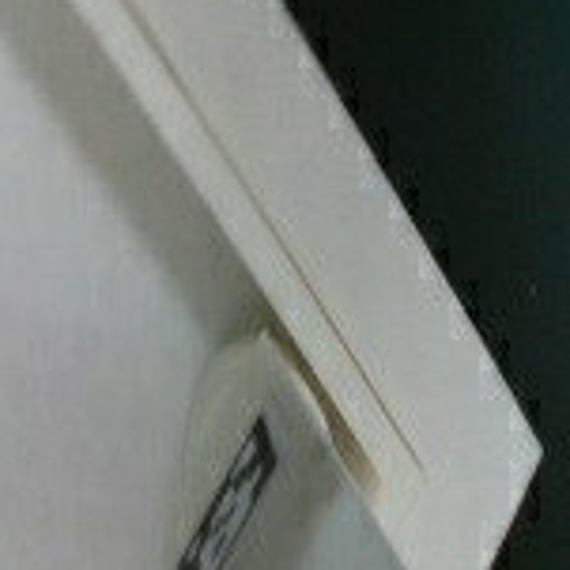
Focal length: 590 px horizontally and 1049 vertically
How much distance separates the camera from the spot at pixel 156,337? Answer in cm. Round it. Answer in a sentence. It's 14 cm away.
Compared with the spot at pixel 503,481, is the spot at pixel 564,330 farther from the camera? Write 1 for yes and 0 for no. 1
What's the distance from my viewpoint to the spot at pixel 379,258? Answer in cm. Round it. Tell me briefly. 13 cm.
what is distance between the spot at pixel 379,258 and the spot at pixel 503,481
Answer in cm. Round it. Answer in a sentence. It comes to 4 cm.
Depth estimate for the spot at pixel 164,292, please. Answer in cm. Round it. Tell me briefly. Roughly 14 cm from the viewpoint.
What's the z-distance of the spot at pixel 77,190 from the camera? Answer in cm. Round it. Tell me briefly. Estimated at 14 cm.
